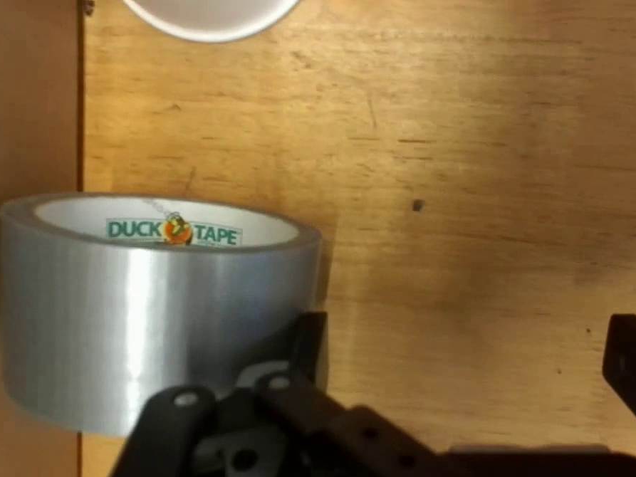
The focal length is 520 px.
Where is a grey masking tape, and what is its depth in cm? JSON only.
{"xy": [157, 285], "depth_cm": 12.8}
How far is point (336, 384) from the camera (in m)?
0.221
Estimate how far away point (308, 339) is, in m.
0.137
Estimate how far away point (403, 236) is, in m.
0.205
